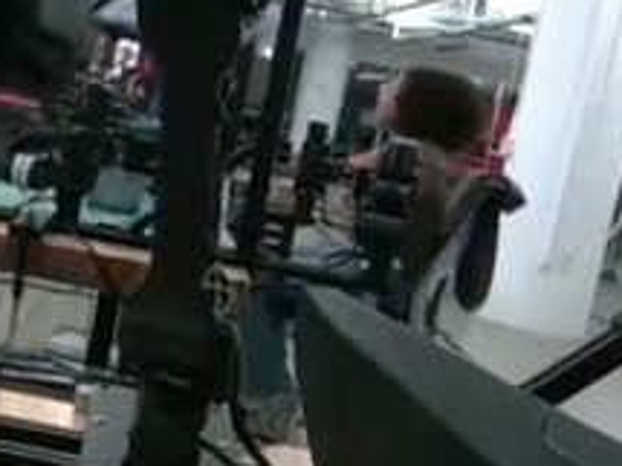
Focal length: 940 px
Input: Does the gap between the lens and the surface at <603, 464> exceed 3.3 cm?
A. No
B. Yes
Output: B.
